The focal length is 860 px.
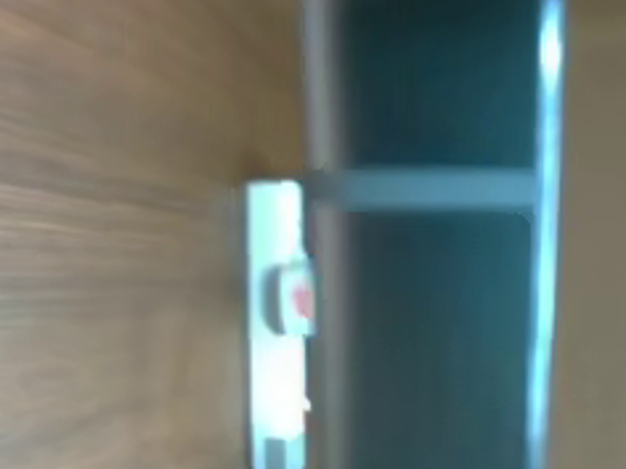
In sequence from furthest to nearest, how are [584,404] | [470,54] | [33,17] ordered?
1. [584,404]
2. [33,17]
3. [470,54]

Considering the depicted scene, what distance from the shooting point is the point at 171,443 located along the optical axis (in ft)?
1.51

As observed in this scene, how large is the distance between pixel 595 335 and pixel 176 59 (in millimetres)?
572

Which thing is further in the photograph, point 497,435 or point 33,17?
point 33,17

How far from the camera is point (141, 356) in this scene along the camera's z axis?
43.5cm

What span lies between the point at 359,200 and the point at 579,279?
88.2 centimetres

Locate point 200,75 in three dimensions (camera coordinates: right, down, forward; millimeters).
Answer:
(-61, -90, 518)

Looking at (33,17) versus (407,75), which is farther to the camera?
(33,17)

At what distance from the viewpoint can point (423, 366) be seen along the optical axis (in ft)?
0.16

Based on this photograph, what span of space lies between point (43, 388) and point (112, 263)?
7.4cm

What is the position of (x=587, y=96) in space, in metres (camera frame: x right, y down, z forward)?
(0.292, -0.147, 0.894)

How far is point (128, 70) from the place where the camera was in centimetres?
43.4

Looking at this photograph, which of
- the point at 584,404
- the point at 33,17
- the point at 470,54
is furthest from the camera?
the point at 584,404

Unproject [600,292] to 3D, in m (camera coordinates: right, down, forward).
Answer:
(0.305, 0.061, 0.877)

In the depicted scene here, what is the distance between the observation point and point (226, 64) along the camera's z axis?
560 millimetres

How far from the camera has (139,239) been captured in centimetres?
43.8

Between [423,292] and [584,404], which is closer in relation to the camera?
[423,292]

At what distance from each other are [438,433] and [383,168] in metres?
0.01

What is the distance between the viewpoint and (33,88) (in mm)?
361

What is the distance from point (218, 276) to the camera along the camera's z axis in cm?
53.2

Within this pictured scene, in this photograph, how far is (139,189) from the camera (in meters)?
0.44

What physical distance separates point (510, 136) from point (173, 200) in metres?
0.44

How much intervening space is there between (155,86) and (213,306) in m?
0.13
